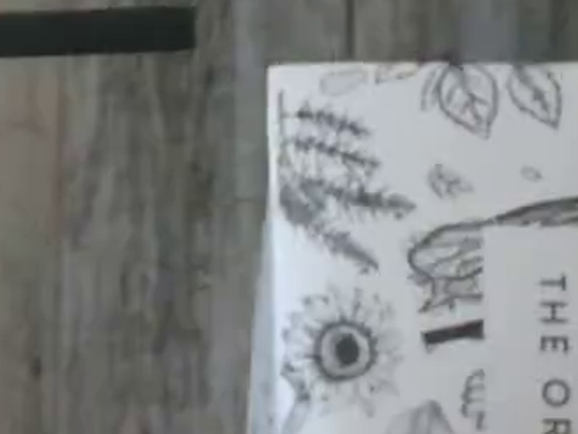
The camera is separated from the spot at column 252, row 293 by 0.428m.
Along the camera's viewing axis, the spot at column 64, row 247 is 0.429m out.
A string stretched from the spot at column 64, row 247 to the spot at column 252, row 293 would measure 0.080m.
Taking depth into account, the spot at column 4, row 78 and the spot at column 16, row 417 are 0.139m apart.
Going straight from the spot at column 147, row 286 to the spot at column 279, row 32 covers 0.117m.
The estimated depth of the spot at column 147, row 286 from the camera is 0.428m.
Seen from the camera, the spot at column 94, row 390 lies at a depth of 0.425m.
